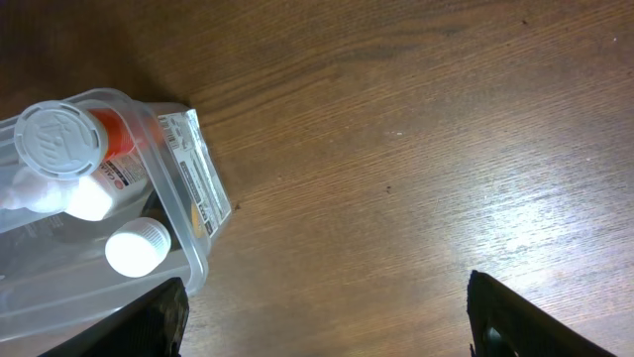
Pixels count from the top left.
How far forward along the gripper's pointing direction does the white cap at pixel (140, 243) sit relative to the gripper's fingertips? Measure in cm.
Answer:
Around 7.3 cm
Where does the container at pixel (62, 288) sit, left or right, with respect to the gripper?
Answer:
Left
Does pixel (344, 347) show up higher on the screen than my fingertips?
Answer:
No
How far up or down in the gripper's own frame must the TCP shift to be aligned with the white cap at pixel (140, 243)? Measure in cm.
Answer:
Down: 3.6 cm
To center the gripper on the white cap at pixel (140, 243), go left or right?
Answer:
Left
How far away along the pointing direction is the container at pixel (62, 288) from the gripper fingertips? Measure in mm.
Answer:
Around 141 mm
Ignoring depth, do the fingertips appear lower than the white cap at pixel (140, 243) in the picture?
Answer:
Yes
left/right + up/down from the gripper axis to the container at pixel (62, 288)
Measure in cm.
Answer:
Left: 22.2 cm; down: 13.4 cm
